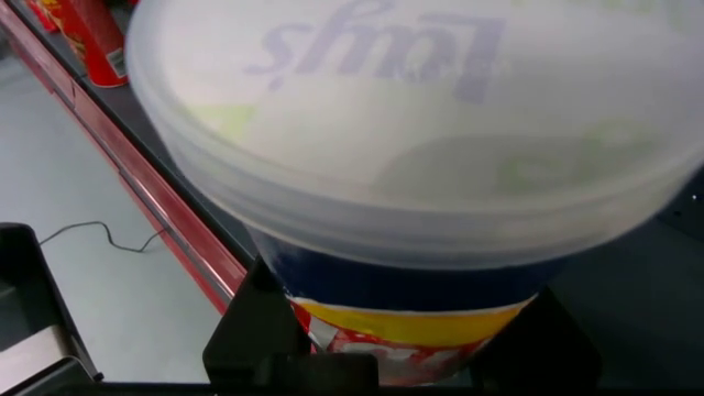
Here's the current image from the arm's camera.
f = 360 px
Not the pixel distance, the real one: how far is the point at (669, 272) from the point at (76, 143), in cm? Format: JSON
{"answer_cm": 207.4}
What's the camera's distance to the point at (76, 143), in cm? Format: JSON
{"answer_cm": 166.4}
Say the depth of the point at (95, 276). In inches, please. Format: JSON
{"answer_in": 51.2}
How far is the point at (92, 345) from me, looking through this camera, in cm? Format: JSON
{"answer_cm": 115.6}
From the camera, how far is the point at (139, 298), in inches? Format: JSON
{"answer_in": 48.6}
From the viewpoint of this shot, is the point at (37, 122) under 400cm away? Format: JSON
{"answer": true}
